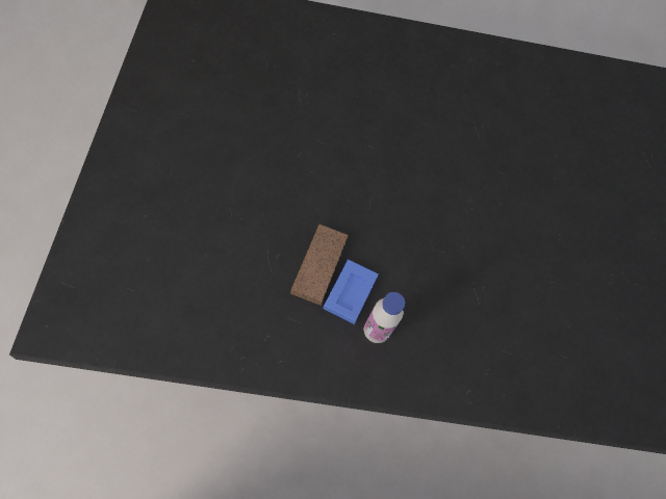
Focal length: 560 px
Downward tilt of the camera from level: 63°
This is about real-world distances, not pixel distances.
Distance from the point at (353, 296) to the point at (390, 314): 13.0 cm
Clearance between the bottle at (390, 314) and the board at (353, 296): 1.5 cm
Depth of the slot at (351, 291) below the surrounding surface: 0.6 cm
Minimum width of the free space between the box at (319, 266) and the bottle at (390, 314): 7.7 cm
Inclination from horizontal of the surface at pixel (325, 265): 0°
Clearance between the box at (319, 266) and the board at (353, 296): 0.5 cm
